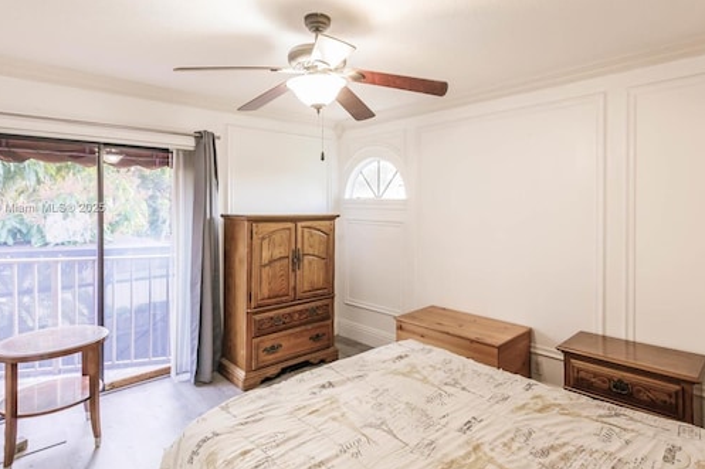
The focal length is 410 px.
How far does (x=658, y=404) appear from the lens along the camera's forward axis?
2.11 meters

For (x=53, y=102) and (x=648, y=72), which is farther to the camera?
(x=53, y=102)

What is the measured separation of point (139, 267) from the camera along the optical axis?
3.65 m

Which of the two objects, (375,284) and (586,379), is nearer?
(586,379)

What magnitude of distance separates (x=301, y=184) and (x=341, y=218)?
0.62 meters

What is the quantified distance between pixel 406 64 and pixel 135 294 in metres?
2.97

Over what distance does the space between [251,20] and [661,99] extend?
7.95ft

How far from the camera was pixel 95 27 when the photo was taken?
84.7 inches

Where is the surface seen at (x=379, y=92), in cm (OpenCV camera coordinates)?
(23, -119, 330)

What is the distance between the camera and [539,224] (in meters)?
2.94

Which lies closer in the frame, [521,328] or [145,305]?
[521,328]

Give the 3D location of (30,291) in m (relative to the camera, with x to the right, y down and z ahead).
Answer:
(-2.42, 0.41, 3.26)

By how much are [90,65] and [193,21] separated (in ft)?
3.91

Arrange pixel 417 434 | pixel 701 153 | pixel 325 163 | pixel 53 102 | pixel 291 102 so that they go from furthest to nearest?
pixel 325 163 > pixel 291 102 > pixel 53 102 > pixel 701 153 > pixel 417 434

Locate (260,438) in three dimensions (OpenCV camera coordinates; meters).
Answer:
(-0.34, 0.76, 1.61)

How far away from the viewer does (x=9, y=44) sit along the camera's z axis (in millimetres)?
2421

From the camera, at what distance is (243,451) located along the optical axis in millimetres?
1538

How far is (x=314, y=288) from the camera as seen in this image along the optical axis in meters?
3.82

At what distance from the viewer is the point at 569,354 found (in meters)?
2.43

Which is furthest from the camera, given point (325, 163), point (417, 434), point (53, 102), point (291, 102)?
point (325, 163)

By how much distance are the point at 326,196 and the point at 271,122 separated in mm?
991

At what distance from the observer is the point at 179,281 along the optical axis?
3.62 meters

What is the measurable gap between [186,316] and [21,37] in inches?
89.3
